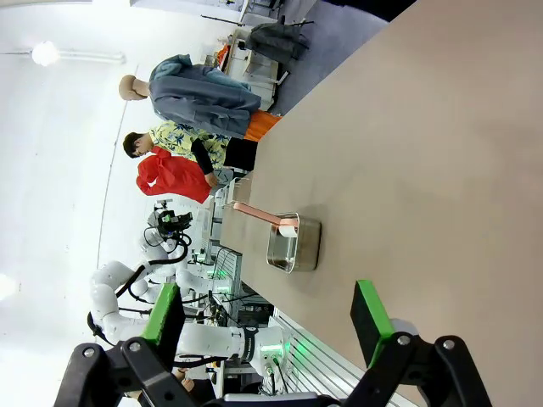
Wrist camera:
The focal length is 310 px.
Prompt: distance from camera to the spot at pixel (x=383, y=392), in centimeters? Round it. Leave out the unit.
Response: 8

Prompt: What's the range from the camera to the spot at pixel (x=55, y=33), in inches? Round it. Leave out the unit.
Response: 125

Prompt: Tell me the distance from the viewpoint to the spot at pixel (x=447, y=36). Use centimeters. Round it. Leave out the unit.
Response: 33

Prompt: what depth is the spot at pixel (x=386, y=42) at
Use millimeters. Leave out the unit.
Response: 480

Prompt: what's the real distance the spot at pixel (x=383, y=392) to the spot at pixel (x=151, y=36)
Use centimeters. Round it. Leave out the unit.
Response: 485

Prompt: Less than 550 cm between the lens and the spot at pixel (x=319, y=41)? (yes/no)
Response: Yes

